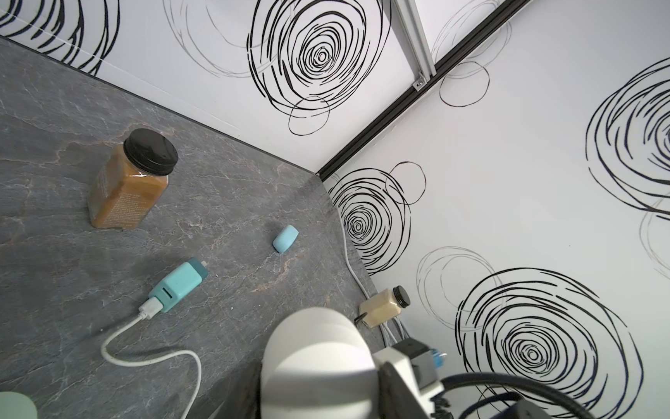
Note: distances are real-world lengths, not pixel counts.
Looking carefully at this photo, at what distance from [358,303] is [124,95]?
1.857 feet

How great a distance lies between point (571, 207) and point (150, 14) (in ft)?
2.810

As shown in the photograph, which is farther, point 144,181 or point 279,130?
point 279,130

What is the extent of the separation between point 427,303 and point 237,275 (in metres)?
0.543

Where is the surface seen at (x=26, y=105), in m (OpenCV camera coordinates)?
(-0.333, -0.105, 0.263)

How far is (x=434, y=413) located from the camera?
226 mm

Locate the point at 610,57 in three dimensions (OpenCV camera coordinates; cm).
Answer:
(58.1, -30.0, 60.6)

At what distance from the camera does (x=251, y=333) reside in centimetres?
32.9

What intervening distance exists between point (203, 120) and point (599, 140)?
836 millimetres

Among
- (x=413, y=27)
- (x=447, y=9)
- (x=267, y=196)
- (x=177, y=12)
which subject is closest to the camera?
(x=177, y=12)

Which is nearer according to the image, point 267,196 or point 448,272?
point 267,196

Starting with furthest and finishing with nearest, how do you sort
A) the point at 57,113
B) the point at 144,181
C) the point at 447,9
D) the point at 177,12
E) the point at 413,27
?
1. the point at 447,9
2. the point at 413,27
3. the point at 177,12
4. the point at 57,113
5. the point at 144,181

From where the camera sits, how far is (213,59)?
0.467 metres

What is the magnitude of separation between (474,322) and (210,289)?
0.626 metres

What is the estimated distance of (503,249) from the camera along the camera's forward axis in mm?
647

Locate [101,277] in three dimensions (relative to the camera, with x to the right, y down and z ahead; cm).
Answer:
(-22.3, 6.1, 23.2)

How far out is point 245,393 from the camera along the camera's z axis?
0.233 feet

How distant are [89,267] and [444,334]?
731 mm

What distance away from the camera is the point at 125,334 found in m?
0.223

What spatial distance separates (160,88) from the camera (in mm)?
449

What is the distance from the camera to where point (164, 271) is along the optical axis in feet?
0.930

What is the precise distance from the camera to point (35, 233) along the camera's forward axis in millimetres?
211

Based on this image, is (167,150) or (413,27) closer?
(167,150)
